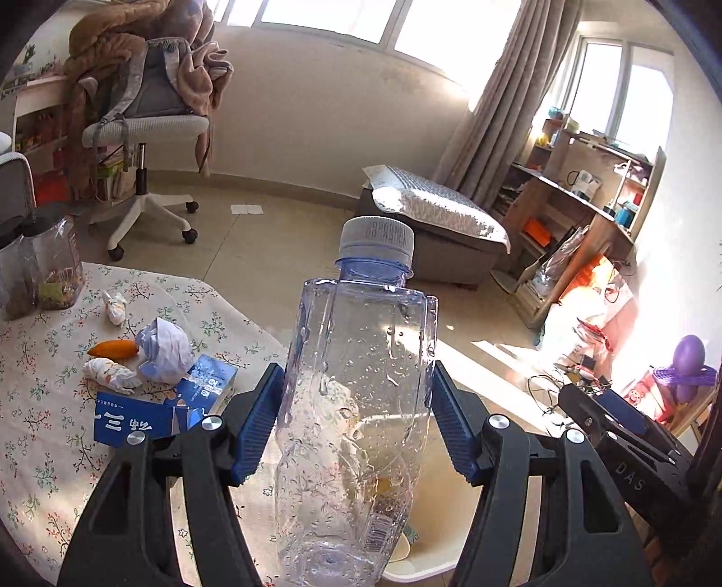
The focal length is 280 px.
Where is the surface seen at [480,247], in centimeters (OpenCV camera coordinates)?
(54.6, -22.6, 111.6)

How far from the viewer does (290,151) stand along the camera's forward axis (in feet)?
4.828

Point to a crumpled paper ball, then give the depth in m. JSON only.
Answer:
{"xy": [165, 350], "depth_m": 0.247}

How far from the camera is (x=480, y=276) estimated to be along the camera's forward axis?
1264 mm

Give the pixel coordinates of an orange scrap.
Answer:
(113,349)

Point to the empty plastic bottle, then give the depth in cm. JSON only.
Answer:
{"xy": [356, 406], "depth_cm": 9.1}

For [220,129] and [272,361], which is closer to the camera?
[272,361]

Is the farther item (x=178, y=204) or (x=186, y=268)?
(x=178, y=204)

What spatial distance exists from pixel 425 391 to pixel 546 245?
1.691 m

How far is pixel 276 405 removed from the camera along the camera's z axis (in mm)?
100

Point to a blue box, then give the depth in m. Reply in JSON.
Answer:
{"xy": [163, 406], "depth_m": 0.201}

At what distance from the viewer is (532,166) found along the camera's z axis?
1.544 m

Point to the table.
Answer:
[54,420]

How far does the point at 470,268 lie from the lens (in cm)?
120.8

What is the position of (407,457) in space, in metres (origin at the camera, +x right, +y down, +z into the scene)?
(0.019, 0.059, 0.091)

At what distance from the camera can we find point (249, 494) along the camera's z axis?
0.207 metres

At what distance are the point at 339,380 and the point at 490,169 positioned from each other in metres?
1.754

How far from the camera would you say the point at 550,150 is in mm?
1354

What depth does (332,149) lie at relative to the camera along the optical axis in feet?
4.911

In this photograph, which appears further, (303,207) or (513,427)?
(303,207)

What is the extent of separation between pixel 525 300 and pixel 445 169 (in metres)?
0.873

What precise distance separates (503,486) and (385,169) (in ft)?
4.569
